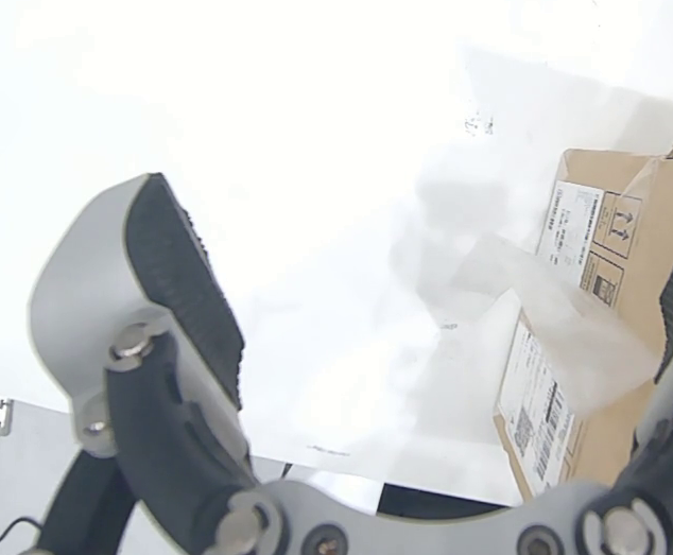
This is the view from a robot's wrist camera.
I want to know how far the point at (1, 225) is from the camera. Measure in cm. 43.4 cm
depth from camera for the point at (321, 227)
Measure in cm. 41.0 cm
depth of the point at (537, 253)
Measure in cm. 39.7 cm
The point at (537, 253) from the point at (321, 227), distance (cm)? 17.6 cm
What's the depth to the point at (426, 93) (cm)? 37.3 cm
